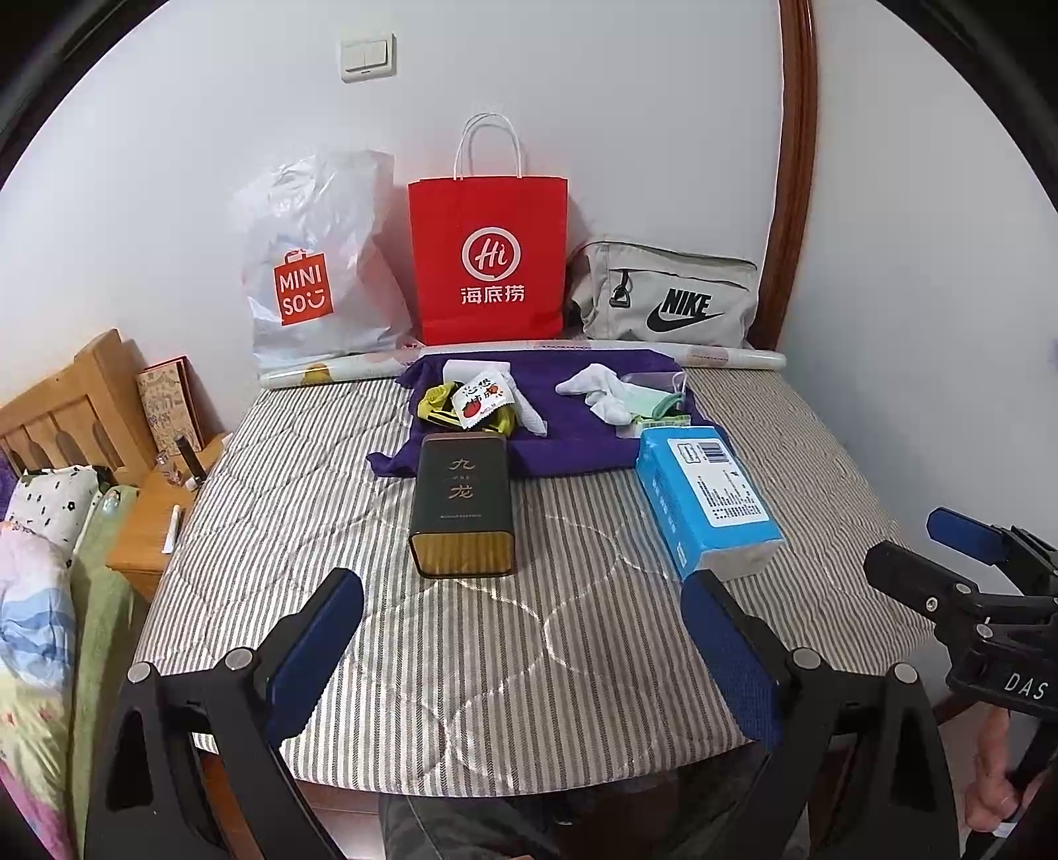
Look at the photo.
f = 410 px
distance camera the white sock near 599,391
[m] 0.473 metres
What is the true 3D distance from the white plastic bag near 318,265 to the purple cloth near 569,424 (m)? 0.399 metres
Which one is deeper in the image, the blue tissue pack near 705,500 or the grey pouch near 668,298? the grey pouch
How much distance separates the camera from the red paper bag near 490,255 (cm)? 53.9 centimetres
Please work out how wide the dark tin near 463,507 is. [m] 0.078 metres
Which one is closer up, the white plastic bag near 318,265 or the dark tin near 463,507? the dark tin
